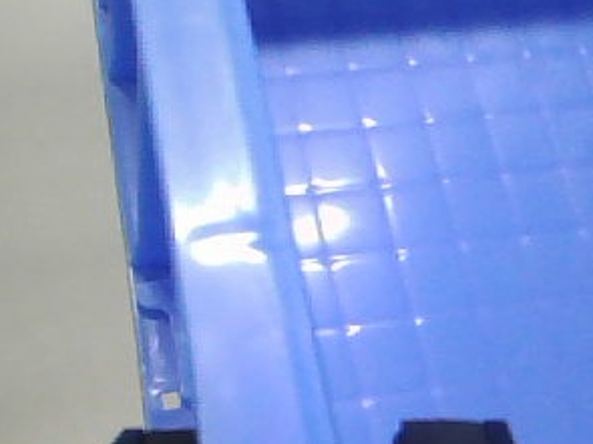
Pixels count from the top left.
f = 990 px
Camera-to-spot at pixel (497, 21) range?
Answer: 33.6 centimeters
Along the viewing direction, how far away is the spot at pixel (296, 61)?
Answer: 31.6 centimeters
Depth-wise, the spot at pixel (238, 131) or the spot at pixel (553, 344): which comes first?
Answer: the spot at pixel (238, 131)
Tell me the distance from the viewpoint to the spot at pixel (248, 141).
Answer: 10.9 centimeters
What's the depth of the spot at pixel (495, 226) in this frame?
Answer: 30.7 centimeters
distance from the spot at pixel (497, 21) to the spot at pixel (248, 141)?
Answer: 24.6 centimeters
